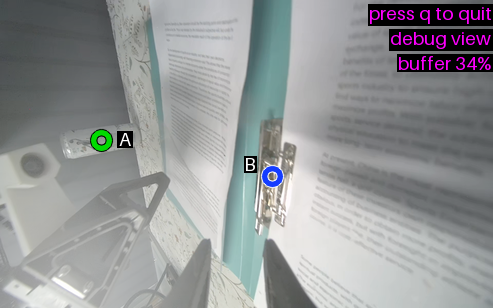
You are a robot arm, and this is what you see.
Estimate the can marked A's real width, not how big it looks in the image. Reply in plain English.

To fit around the can marked A, the fingers should spread 54 millimeters.

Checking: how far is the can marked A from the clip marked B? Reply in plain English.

The actual distance between the can marked A and the clip marked B is close to 413 millimeters.

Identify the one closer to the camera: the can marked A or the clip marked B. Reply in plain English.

Out of the can marked A and the clip marked B, closest to the camera is the clip.

